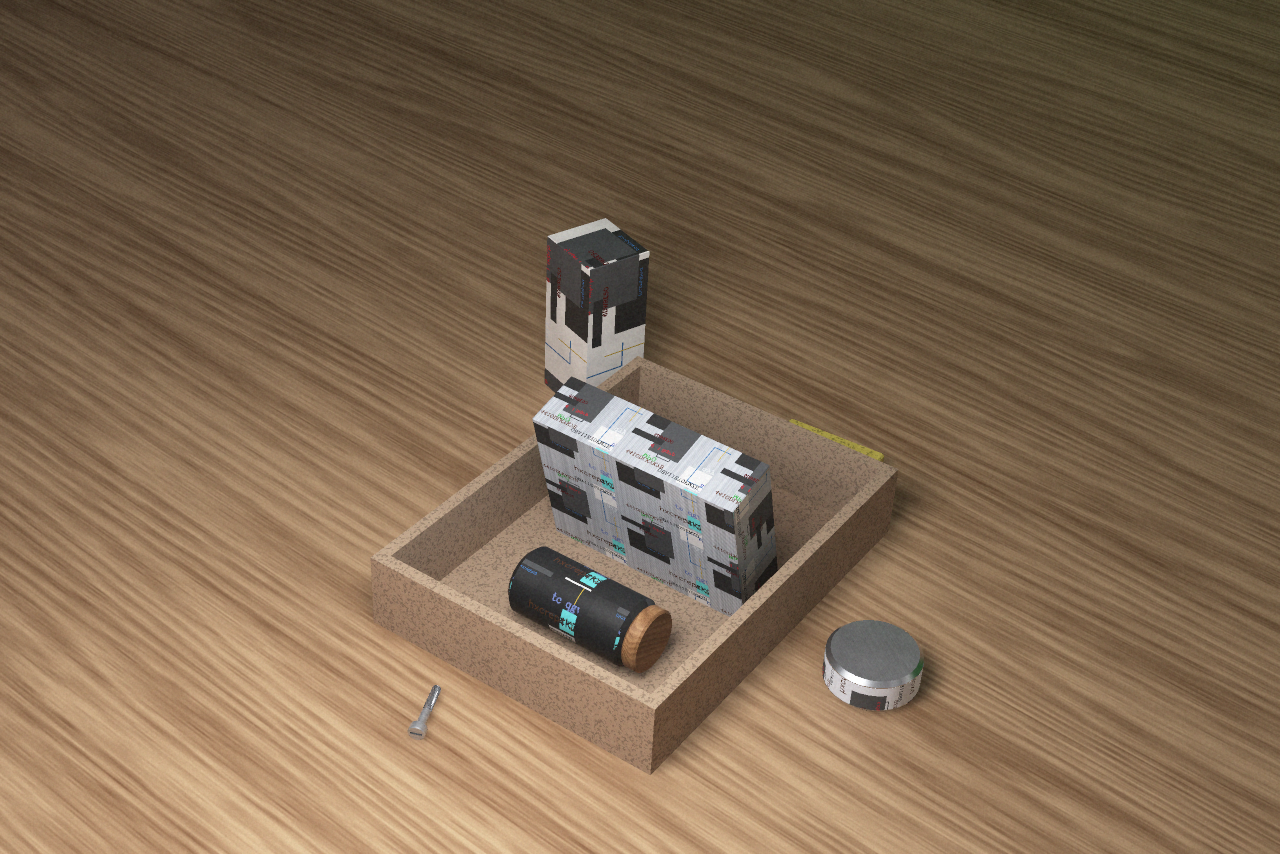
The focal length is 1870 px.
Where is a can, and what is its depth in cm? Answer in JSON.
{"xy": [872, 665], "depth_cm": 159.2}
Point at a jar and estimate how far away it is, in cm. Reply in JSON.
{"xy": [589, 609], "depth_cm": 159.7}
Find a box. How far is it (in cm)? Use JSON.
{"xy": [593, 303], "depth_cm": 183.8}
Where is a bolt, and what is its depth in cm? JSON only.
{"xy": [419, 725], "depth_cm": 153.8}
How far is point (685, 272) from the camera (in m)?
2.161
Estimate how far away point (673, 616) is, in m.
1.678
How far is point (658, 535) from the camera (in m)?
1.657
